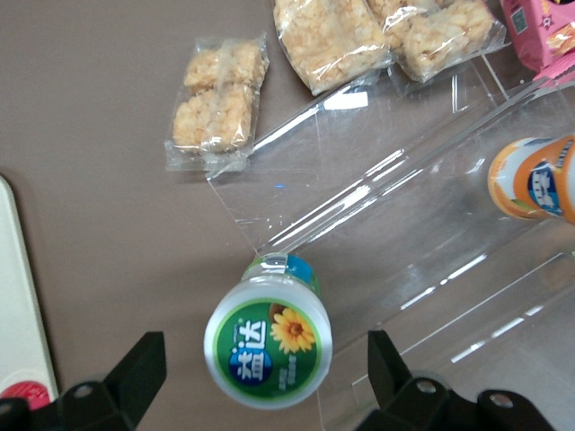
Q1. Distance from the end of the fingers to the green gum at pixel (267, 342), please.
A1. 1.1 centimeters

